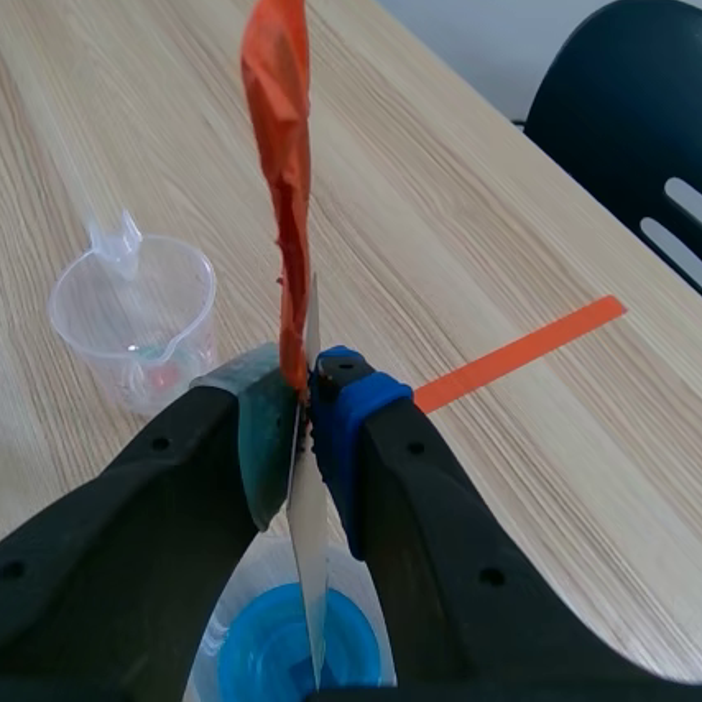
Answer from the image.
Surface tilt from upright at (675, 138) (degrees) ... 23
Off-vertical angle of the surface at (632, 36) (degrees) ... 44
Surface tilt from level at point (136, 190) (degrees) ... 0
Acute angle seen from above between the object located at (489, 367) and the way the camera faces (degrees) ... 60
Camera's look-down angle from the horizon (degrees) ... 57
